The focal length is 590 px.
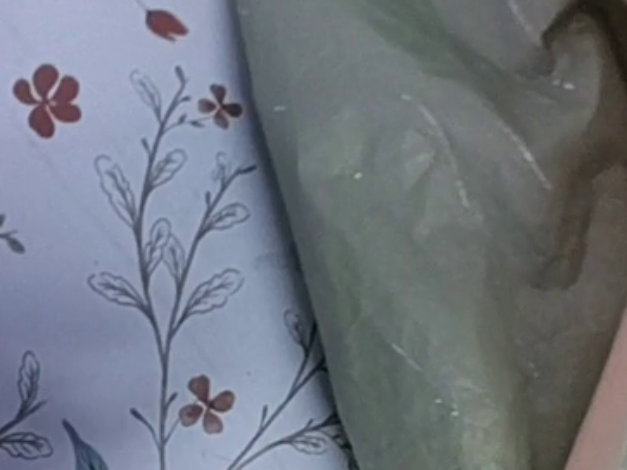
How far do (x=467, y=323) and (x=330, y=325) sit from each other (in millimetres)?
32

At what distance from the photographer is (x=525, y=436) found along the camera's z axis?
0.126 metres

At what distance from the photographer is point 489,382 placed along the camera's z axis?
0.126 metres

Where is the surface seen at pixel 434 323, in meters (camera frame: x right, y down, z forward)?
(0.027, 0.020, 0.127)

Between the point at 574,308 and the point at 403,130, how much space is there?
5.9 cm

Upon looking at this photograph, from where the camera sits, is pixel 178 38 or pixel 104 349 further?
pixel 178 38

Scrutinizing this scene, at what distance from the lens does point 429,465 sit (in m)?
0.128

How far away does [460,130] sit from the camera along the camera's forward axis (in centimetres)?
13.3

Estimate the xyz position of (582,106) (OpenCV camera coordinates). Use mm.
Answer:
(68, -33, 136)

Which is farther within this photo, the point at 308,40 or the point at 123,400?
the point at 308,40

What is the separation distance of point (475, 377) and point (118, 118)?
0.330ft

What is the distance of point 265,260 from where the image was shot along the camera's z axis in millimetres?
149

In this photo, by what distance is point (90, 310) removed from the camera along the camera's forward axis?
11.9 cm

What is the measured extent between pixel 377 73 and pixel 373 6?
2.1 cm

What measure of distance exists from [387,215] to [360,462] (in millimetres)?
63

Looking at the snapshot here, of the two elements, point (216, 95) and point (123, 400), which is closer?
point (123, 400)

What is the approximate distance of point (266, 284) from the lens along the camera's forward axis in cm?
14.8

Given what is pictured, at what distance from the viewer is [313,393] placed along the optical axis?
0.151 m

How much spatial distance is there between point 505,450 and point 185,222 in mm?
91

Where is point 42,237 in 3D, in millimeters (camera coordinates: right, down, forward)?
(-57, 0, 115)

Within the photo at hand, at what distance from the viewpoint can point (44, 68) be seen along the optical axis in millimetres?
120
